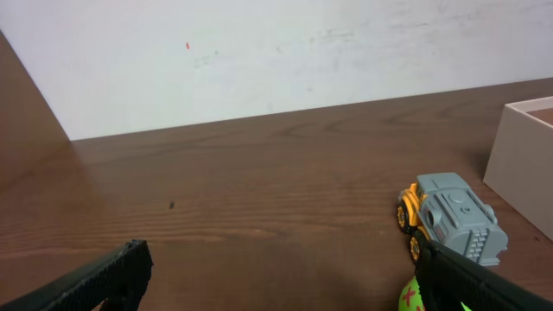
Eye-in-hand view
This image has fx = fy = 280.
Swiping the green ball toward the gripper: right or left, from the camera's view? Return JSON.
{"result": "left"}

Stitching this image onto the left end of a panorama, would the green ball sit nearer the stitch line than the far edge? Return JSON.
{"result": "yes"}

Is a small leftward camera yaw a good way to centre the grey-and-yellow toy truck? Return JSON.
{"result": "no"}

